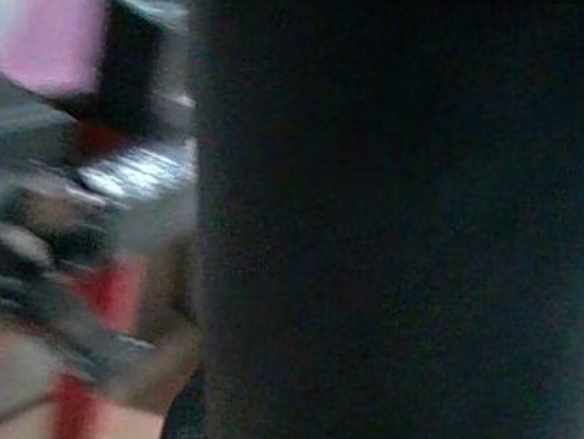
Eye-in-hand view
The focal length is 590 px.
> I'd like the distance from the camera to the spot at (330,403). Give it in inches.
2.3
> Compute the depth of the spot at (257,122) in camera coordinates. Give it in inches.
2.1
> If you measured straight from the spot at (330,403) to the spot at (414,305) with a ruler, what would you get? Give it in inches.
0.5
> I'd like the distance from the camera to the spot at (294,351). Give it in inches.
2.2
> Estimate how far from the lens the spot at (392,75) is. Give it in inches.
2.0
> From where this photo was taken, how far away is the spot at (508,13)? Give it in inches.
1.9
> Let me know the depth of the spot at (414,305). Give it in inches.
2.1
